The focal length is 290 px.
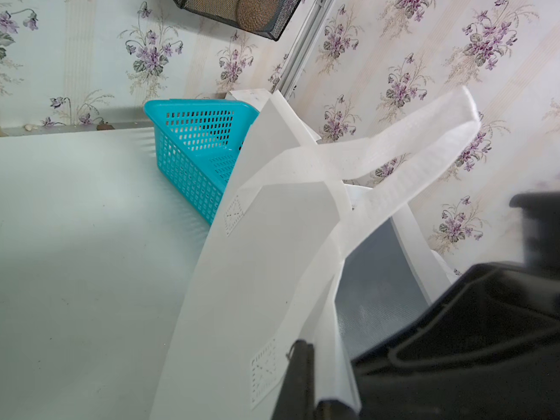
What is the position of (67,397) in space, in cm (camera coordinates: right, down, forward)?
(-19.0, 15.9, 30.2)

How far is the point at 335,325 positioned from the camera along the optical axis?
9.3 cm

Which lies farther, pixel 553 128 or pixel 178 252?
pixel 553 128

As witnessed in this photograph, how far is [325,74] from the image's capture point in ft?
2.782

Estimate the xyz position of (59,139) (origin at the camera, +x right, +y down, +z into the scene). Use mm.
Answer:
(-341, -106, 496)

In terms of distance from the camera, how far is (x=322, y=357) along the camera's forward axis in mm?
84

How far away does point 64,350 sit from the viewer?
323 mm

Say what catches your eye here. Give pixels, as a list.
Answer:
- delivery bag [248, 248]

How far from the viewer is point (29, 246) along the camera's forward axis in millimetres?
374

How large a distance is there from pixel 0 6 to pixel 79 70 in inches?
4.58

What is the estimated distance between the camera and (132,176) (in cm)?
50.9

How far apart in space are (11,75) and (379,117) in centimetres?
75.2

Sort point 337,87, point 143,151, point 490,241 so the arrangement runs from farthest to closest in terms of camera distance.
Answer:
point 337,87, point 490,241, point 143,151

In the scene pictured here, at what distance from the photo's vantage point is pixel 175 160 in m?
0.484

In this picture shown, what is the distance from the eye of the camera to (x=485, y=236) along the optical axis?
721 millimetres

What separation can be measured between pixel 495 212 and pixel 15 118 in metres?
0.997

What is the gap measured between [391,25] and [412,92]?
0.176 m

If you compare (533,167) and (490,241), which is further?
(490,241)
